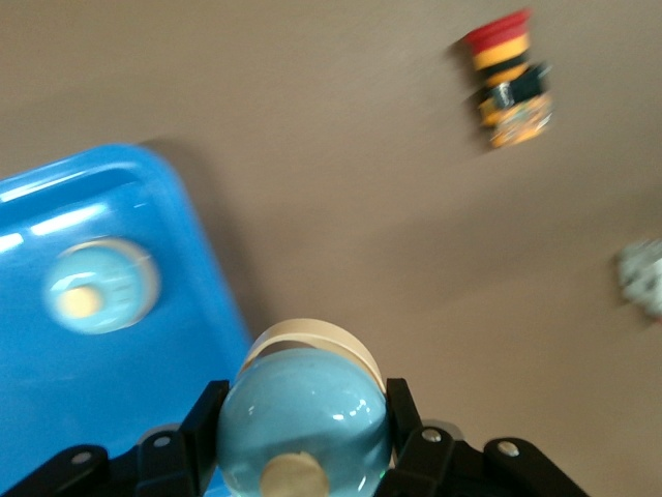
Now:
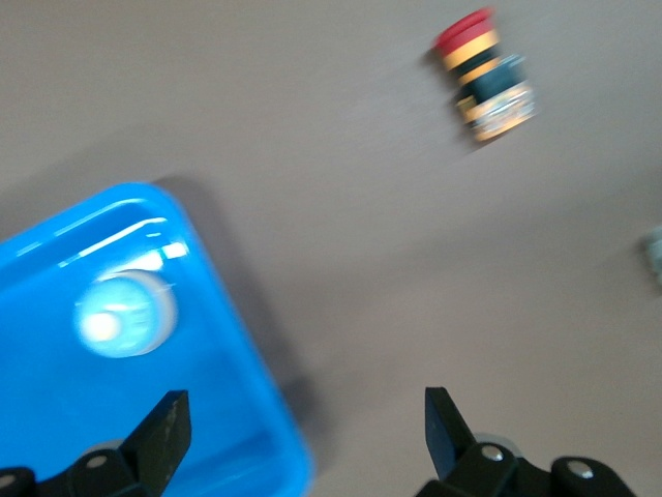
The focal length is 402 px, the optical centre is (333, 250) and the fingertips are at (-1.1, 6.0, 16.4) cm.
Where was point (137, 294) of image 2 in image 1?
[120, 268]
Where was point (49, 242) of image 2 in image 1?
[16, 201]
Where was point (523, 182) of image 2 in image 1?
[525, 191]
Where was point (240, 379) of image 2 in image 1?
[226, 355]
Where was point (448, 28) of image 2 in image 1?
[485, 25]
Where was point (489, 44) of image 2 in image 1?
[521, 49]
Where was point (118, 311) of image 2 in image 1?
[98, 286]
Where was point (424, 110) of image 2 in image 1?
[442, 104]
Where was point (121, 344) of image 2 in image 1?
[101, 320]
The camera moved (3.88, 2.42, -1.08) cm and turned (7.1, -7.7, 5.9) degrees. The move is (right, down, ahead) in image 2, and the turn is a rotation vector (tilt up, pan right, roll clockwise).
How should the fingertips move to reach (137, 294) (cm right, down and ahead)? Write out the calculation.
Match in image 1: (120, 268)
Lens distortion: small
With the camera's turn undone = (120, 268) rotated by (-7.1, 7.7, -5.9) degrees = (187, 334)
Parallax in x = 187 - 137 = 50 px
Pixels from centre = 187 - 333 = -146 px
Depth = (focal length · move right - pixels from centre · move ahead) / parallax = (402 · 3.88 - (-146) · (-1.08)) / 50 = (1559.76 - 157.68) / 50 = 1402.08 / 50 = 28.0 cm
Right of the camera ≈ -13.8 cm
Down from the camera ≈ 3.1 cm
Offset = (right, down, depth) - fingertips = (-13.8, 3.1, 28.0) - (-1.1, 6.0, 16.4) = (-12.7, -2.9, 11.6) cm
Would the fingertips close on that exact spot? no
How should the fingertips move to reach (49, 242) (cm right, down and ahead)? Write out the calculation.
Match in image 1: (16, 201)
Lens distortion: small
With the camera's turn undone = (16, 201) rotated by (-7.1, 7.7, -5.9) degrees = (96, 280)
Parallax in x = 96 - 49 = 47 px
Pixels from centre = 96 - 333 = -237 px
Depth = (focal length · move right - pixels from centre · move ahead) / parallax = (402 · 3.88 - (-237) · (-1.08)) / 47 = (1559.76 - 255.96) / 47 = 1303.8 / 47 = 27.7 cm
Right of the camera ≈ -19.9 cm
Down from the camera ≈ -0.5 cm
Offset = (right, down, depth) - fingertips = (-19.9, -0.5, 27.7) - (-1.1, 6.0, 16.4) = (-18.8, -6.5, 11.3) cm
Would the fingertips close on that exact spot? no
